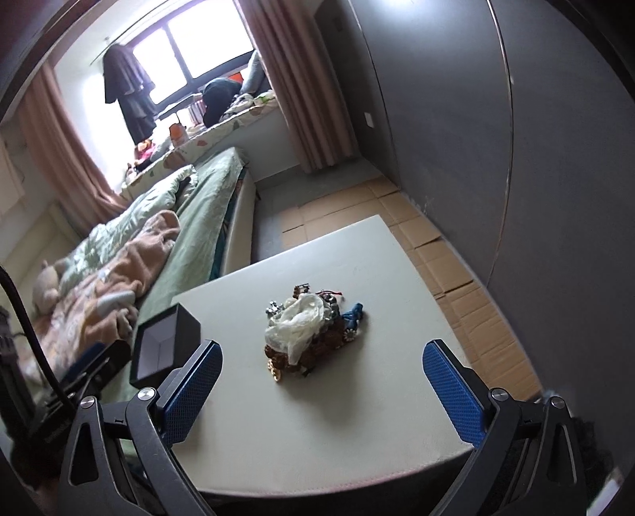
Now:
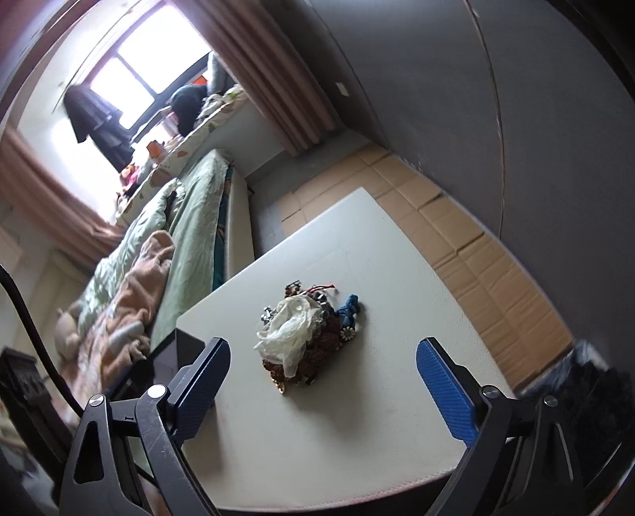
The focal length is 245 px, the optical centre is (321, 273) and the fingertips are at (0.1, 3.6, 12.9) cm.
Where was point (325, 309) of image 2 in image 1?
[334, 309]
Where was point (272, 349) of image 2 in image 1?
[281, 336]
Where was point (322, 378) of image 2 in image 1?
[319, 372]
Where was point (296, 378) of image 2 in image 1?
[296, 367]
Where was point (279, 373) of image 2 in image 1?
[281, 360]
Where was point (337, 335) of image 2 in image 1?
[340, 335]
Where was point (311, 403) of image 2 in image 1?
[305, 394]
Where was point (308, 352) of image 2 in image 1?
[312, 345]
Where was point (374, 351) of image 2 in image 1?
[372, 354]
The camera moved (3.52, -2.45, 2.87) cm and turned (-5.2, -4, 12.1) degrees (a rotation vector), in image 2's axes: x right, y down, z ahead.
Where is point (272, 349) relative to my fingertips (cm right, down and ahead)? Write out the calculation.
In image 1: (281, 336)
Lens distortion: small
Corrected for the turn = (281, 336) rotated by (5.2, 4, -12.1) degrees = (310, 318)
Disparity in x = 310 − 272 = 38 px
Pixels from centre = 310 − 321 = -11 px
Depth = (focal length × move right − pixels from centre × move ahead) ÷ disparity = (245 × 3.52 − (-11) × 2.87) ÷ 38 = (862.4 − (-31.57)) ÷ 38 = 893.97 ÷ 38 = 23.5 cm
Right of the camera ≈ -4.9 cm
Down from the camera ≈ 7.7 cm
From the fingertips = (right, down, depth) − fingertips = (-4.9, 7.7, 23.5) − (0.1, 3.6, 12.9) = (-5.0, 4.1, 10.6) cm
Between the fingers? no
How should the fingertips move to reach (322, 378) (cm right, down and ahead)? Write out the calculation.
In image 1: (319, 372)
Lens distortion: small
Corrected for the turn = (319, 372) rotated by (5.2, 4, -12.1) degrees = (354, 344)
Disparity in y = 344 − 378 = -34 px
Pixels from centre = 344 − 273 = 71 px
Depth = (focal length × move down − pixels from centre × move ahead) ÷ disparity = (245 × (-2.45) − 71 × 2.87) ÷ (-34) = (-600.25 − 203.77) ÷ (-34) = -804.02 ÷ (-34) = 23.6 cm
Right of the camera ≈ 0.1 cm
Down from the camera ≈ 10.9 cm
From the fingertips = (right, down, depth) − fingertips = (0.1, 10.9, 23.6) − (0.1, 3.6, 12.9) = (0.0, 7.3, 10.7) cm
Between the fingers? no
